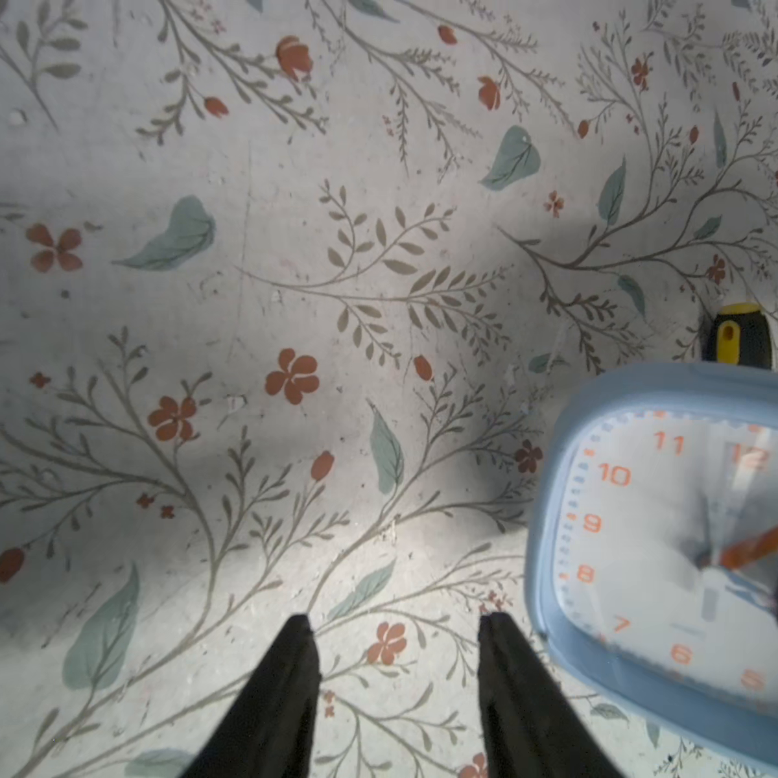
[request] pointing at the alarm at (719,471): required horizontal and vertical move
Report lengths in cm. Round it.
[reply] right: 8 cm, then up: 3 cm
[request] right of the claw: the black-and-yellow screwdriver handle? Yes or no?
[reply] yes
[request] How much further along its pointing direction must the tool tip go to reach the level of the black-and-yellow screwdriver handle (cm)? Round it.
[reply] 14 cm
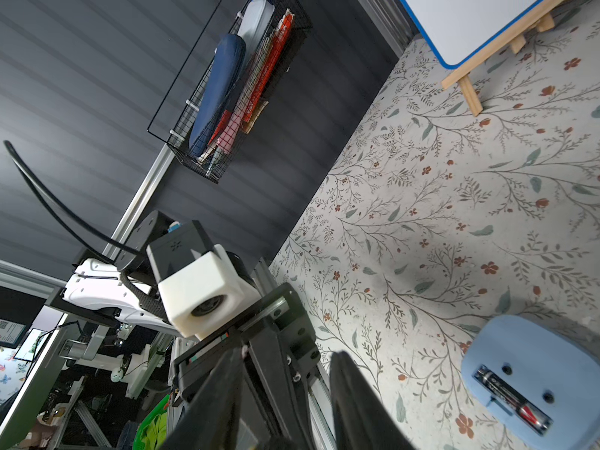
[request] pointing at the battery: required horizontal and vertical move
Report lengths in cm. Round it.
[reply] right: 21 cm, then down: 15 cm
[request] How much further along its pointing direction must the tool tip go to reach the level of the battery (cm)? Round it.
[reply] 7 cm
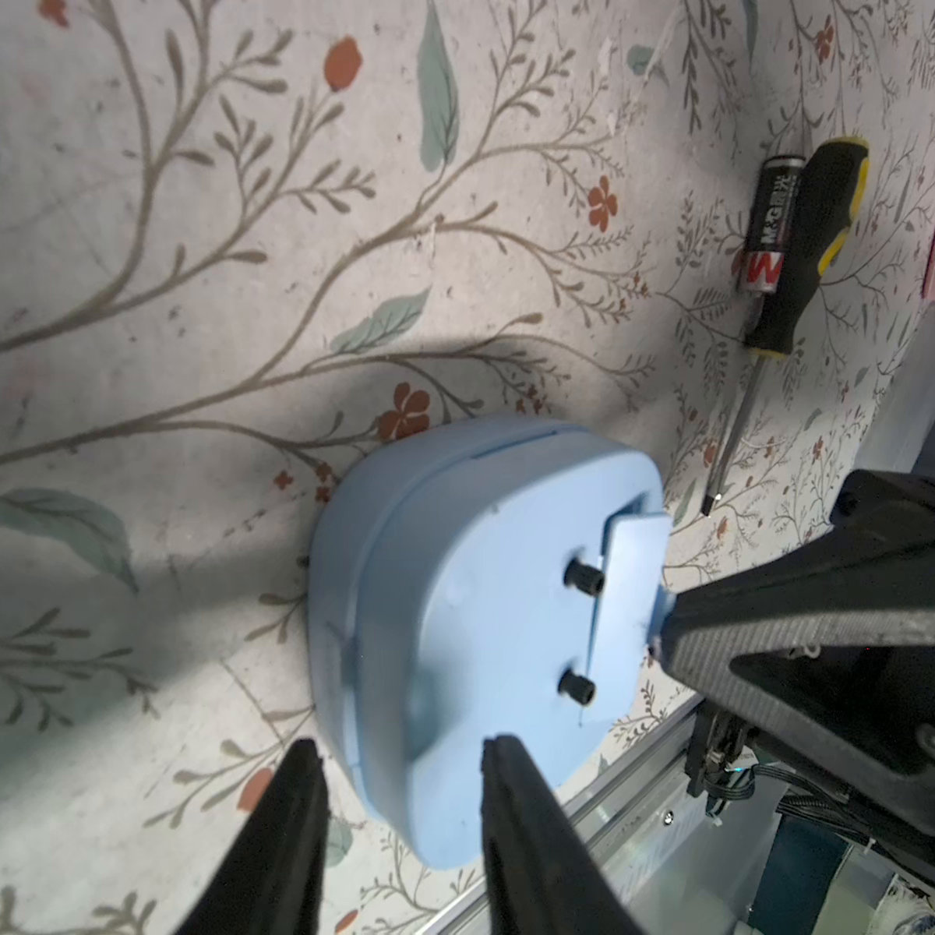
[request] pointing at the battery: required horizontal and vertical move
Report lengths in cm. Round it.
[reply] right: 14 cm, then up: 7 cm
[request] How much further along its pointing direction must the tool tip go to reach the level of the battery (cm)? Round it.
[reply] 16 cm
